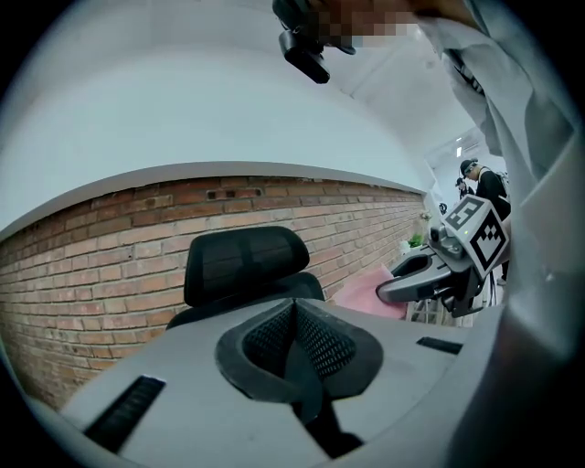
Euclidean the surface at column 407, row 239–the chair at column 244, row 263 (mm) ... 1663
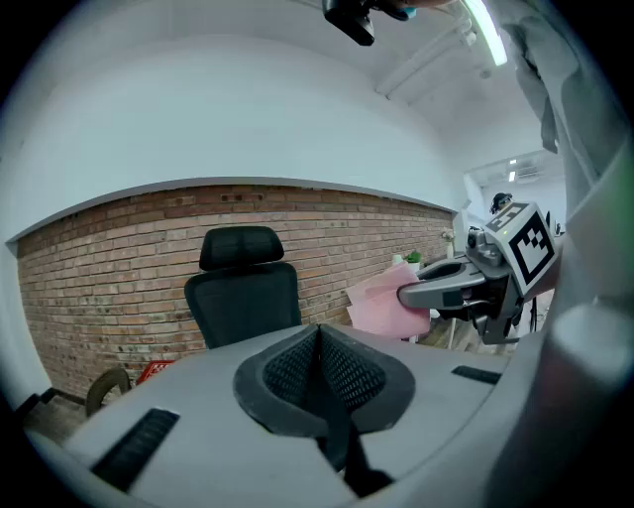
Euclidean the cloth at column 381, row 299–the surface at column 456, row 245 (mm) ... 3267
